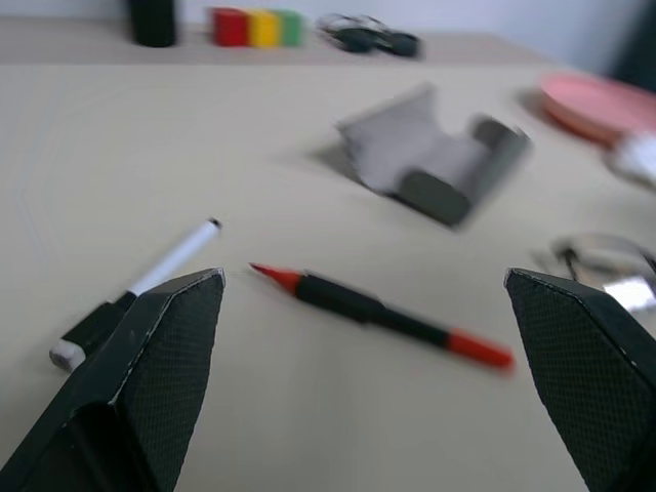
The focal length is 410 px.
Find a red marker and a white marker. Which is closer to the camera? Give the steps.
Red marker: pixel (313, 289), depth ≈ 20.9 cm
White marker: pixel (92, 332), depth ≈ 17.1 cm
Compare the depths: 17.1 < 20.9
Answer: white marker
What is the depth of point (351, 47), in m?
0.611
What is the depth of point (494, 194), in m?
0.334
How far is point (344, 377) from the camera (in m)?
0.182
